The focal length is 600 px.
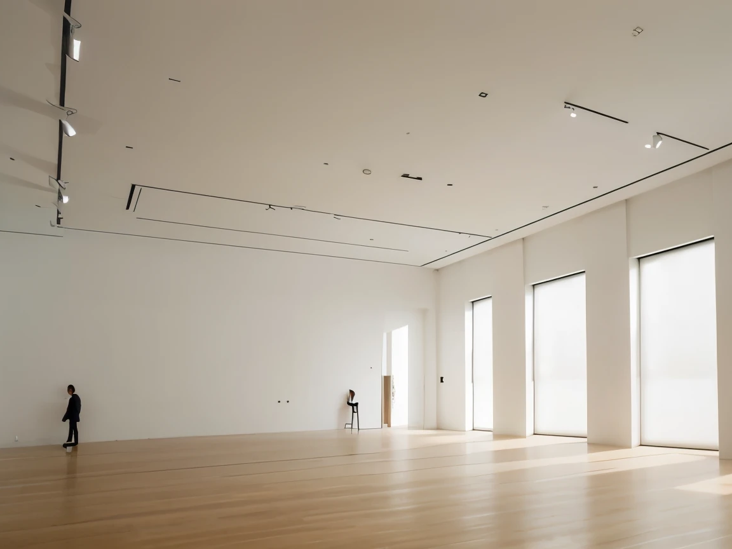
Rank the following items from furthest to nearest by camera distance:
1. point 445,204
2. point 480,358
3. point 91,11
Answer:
point 480,358, point 445,204, point 91,11

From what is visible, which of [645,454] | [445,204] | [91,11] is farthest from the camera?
[445,204]

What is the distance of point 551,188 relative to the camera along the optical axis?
1020 cm

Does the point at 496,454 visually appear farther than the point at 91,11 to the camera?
Yes

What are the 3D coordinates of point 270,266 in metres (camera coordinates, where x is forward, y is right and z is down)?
(15.84, -2.45, -0.20)

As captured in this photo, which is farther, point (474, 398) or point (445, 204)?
point (474, 398)

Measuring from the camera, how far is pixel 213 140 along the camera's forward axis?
27.7 ft

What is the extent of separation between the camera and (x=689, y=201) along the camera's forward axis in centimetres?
974

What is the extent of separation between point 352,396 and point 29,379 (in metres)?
7.29

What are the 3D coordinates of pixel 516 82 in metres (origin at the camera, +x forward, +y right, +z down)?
(6.58, 1.68, -2.12)

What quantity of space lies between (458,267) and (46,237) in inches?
396

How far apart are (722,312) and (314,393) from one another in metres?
10.0

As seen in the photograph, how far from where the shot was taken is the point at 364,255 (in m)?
16.1

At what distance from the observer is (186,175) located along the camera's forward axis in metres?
9.92

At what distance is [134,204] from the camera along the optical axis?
1168 centimetres

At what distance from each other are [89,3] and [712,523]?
22.0ft

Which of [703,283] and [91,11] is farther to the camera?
[703,283]

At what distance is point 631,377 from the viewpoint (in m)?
10.6

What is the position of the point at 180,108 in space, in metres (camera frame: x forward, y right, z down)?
(7.49, -2.22, -2.00)

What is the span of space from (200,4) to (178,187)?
555cm

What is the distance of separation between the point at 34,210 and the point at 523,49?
980cm

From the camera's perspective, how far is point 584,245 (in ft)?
39.3

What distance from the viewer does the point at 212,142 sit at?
8.52 metres
